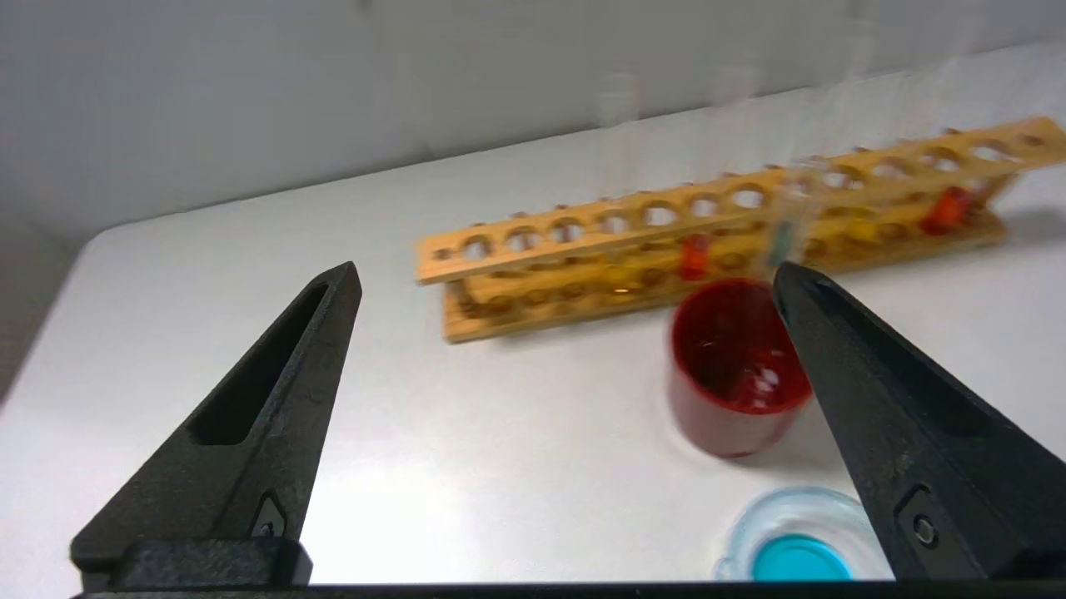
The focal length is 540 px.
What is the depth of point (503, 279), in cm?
42.6
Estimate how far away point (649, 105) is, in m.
0.53
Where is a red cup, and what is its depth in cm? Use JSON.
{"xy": [738, 381], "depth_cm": 35.1}
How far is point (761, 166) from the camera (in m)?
0.47
